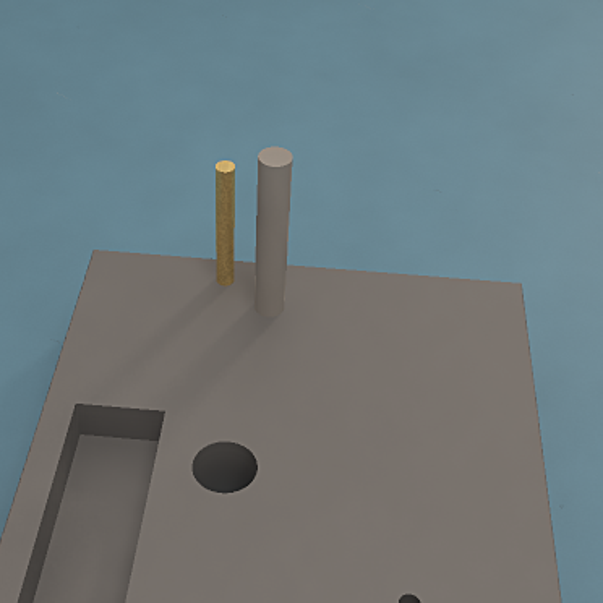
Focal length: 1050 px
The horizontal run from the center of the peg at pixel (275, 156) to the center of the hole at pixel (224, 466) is 6cm.
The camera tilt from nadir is 48°.
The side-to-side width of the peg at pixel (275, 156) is 1cm.
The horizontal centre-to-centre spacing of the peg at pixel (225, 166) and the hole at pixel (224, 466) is 7cm.
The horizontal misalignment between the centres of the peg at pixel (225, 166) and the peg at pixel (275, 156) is 2cm.
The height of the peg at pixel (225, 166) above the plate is 4cm.
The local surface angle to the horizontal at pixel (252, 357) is 0°.
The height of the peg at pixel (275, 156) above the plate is 5cm.
